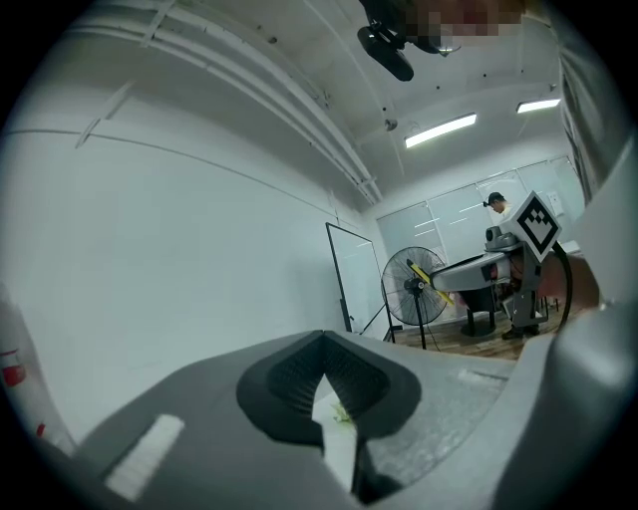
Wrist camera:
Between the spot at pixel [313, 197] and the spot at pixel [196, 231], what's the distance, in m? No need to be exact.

1.33 m

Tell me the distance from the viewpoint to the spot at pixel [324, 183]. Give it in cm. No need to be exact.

210 cm

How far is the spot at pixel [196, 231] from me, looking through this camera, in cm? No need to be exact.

63 cm

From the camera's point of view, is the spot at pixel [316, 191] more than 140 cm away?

yes

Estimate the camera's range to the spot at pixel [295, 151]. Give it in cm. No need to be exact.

170 cm

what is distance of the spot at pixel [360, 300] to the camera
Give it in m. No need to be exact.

1.20 m

